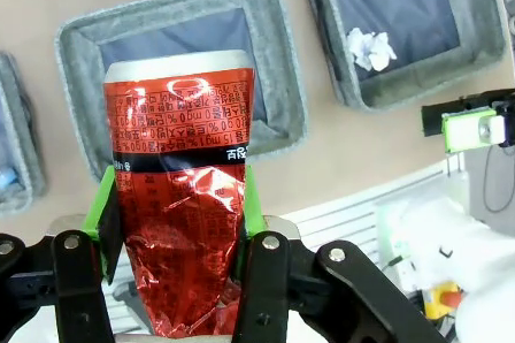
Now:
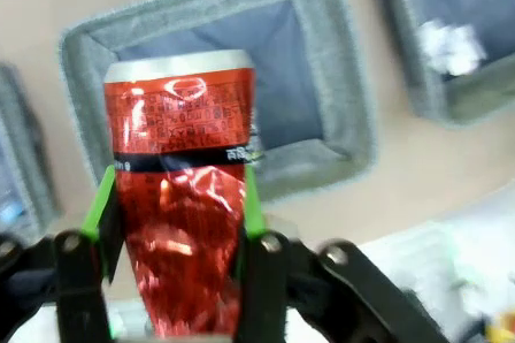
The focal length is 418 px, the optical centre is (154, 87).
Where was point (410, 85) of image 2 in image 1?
[337, 79]
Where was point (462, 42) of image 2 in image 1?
[384, 44]
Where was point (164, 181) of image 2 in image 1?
moved
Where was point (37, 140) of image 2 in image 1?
[29, 118]
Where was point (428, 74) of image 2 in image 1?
[354, 70]
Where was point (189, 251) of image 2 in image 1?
moved
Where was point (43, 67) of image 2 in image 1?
[36, 56]
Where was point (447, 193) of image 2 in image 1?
[374, 170]
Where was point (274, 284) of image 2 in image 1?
on the gripper
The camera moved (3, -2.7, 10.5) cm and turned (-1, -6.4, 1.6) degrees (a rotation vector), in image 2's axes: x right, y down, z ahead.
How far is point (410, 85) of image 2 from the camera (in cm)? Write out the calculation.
Same point in image 1: (337, 79)
Lens distortion: too large to triangulate
Depth ≈ 40.3 cm
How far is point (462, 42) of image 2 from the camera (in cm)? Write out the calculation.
Same point in image 1: (384, 44)
Lens distortion: too large to triangulate
Depth ≈ 36.8 cm
